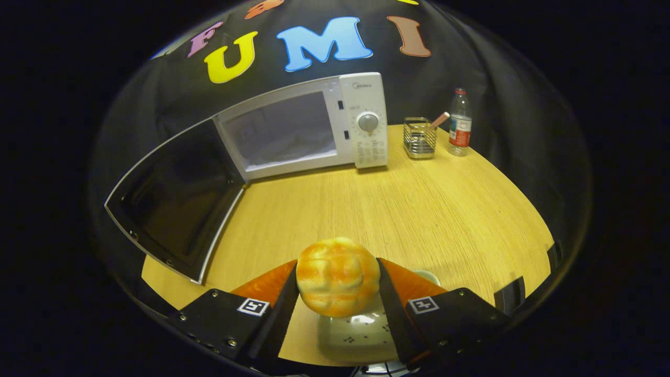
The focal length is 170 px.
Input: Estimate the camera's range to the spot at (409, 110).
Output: approximately 57.8 cm
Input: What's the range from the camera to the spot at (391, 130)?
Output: approximately 56.6 cm
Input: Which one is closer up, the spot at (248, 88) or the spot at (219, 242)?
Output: the spot at (219, 242)
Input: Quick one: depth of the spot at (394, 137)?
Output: approximately 51.6 cm
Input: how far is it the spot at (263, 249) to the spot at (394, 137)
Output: approximately 51.7 cm
